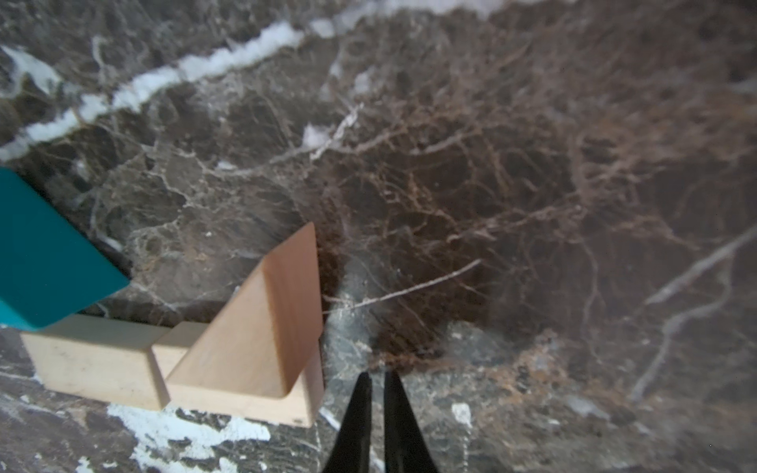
The TCP must translate sideways to align with the tan triangle at column 254, row 340, by 3.2cm to the left.
The camera is separated from the tan triangle at column 254, row 340 by 6.8cm.
In the eye-in-hand camera, the up/down gap between the gripper's aim and the tan triangle at column 254, row 340 is 3.5cm up.
